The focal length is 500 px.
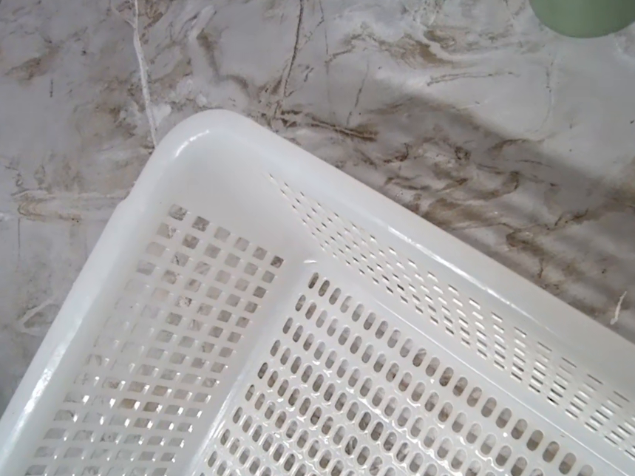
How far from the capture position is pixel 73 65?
0.50 m

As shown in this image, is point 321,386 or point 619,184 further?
point 321,386

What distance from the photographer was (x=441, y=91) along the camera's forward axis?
318mm

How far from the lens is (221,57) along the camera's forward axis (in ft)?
1.36

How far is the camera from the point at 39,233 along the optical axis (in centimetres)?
47.0

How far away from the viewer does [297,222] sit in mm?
293

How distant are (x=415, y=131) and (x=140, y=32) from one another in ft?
0.87

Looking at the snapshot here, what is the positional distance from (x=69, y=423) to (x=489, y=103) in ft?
0.94

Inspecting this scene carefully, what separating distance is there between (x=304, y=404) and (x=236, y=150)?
0.15m

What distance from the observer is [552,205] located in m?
0.27

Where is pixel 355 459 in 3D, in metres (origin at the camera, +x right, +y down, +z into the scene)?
(0.023, 0.121, 0.280)

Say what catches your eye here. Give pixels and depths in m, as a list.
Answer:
- white basket (205, 134): 0.257 m

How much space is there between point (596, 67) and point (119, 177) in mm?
355

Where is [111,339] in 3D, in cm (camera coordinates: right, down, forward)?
(-10.3, 5.1, 27.8)

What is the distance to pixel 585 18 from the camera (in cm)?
26.7

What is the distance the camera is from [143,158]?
1.416 ft

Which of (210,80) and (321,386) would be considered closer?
(321,386)

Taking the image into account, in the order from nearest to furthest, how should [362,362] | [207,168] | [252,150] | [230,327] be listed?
[252,150] < [207,168] < [362,362] < [230,327]
